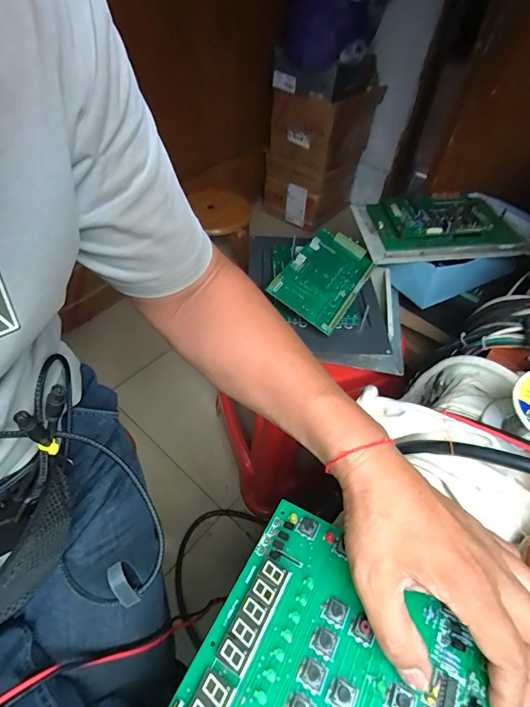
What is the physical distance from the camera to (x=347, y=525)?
24.3cm

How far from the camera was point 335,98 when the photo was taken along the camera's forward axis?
1.15m

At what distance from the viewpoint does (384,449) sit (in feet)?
0.85

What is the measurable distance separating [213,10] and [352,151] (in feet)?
2.14

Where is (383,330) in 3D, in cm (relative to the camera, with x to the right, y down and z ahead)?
(19.3, -3.8, 61.0)

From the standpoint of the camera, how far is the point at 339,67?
1066 millimetres

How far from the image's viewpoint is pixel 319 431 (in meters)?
0.27

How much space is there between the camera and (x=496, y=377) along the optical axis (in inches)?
14.97

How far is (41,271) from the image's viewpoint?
21.4 centimetres

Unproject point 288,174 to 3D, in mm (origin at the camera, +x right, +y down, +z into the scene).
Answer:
(96, -710, 1476)

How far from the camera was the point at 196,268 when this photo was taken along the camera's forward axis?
0.961 feet

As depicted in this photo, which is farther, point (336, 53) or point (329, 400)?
point (336, 53)

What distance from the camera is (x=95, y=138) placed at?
0.630ft

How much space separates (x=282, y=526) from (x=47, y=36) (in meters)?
0.32

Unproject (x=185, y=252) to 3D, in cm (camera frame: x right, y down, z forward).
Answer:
(-5.9, -7.6, 28.0)

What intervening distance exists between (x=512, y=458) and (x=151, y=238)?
0.31 meters

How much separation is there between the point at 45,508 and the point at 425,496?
0.29m

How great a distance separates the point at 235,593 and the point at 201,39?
62.92 inches

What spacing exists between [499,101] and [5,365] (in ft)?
3.39

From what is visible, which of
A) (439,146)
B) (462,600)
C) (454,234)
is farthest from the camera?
(439,146)

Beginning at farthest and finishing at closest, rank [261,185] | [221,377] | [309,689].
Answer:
[261,185], [221,377], [309,689]

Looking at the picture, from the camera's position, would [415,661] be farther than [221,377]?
No
